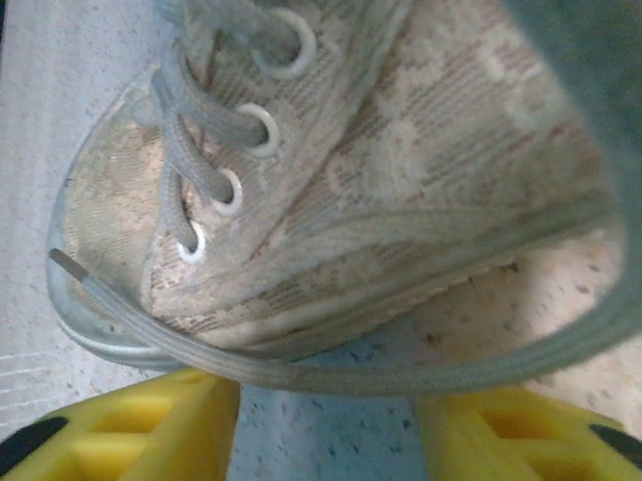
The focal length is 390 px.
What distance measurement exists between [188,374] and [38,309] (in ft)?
0.855

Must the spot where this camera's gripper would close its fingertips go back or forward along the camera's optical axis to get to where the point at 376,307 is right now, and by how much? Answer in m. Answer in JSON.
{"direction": "back", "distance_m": 0.020}

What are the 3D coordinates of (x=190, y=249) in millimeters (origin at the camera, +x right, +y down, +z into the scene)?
(-29, 2, 86)

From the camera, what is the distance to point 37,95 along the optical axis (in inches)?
12.71

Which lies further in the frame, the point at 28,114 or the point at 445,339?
the point at 28,114

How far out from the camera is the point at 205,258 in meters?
0.083

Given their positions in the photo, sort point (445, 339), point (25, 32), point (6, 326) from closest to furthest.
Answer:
point (445, 339)
point (6, 326)
point (25, 32)

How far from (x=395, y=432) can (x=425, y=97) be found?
0.268 ft

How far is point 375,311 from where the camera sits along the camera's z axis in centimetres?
7.4

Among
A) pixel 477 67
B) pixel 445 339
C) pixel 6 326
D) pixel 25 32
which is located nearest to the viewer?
pixel 477 67

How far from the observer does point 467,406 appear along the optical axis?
0.228 ft

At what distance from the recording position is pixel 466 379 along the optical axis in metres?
0.078

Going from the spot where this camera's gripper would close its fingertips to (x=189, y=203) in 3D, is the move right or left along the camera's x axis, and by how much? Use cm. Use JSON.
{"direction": "left", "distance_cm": 3.1}

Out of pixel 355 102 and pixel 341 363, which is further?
pixel 341 363

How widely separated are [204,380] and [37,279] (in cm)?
27.4

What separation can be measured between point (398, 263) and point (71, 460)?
6.0cm

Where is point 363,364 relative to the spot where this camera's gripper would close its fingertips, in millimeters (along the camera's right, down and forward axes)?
(11, 0, 15)

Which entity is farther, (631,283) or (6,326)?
(6,326)

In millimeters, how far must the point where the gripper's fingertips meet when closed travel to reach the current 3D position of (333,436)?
30

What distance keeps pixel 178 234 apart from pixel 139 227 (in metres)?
0.023

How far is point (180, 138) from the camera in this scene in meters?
0.081

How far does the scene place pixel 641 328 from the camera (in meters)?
0.071

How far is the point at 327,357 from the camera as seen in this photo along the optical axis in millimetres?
116

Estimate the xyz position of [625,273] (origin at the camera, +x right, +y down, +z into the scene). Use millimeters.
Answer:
(58, 6, 74)

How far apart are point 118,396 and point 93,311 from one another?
41 millimetres

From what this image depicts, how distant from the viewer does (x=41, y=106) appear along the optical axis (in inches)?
12.29

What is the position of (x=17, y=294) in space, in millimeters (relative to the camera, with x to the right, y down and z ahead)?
(-242, 43, 308)
